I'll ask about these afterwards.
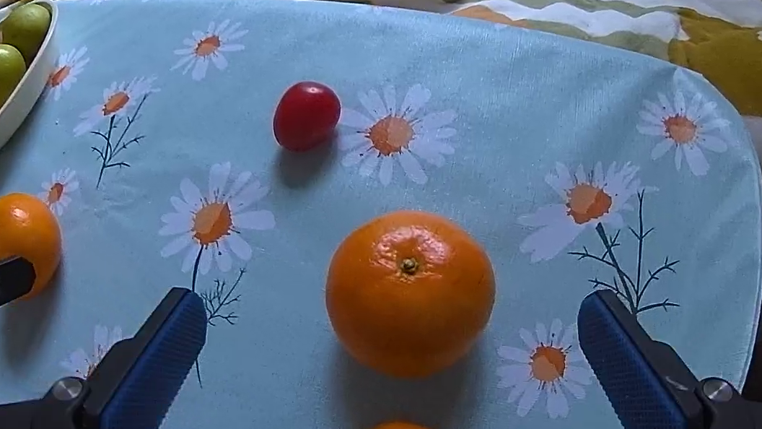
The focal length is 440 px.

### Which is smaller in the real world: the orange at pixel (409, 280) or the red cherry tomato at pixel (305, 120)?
red cherry tomato

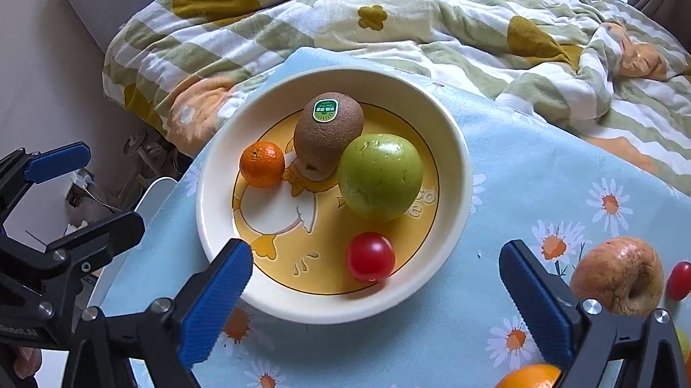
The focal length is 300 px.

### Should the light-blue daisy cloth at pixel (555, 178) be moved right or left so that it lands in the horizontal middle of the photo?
left

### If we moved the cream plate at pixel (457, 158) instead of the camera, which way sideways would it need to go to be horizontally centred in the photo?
left

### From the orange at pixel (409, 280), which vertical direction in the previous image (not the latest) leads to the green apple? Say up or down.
up

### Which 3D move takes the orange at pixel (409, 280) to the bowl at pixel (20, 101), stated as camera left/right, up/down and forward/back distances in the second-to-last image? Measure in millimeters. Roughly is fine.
left 280, then up 84, then forward 110

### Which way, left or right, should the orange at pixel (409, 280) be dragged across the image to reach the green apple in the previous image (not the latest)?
left

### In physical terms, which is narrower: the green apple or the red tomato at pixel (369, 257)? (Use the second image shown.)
red tomato

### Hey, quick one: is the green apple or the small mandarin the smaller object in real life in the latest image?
small mandarin

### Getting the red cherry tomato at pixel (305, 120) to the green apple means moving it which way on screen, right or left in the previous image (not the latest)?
left

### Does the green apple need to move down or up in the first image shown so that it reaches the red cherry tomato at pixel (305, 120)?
down

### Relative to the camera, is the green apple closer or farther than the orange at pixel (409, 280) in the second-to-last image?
farther

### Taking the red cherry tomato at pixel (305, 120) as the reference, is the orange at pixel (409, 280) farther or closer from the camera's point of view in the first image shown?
closer

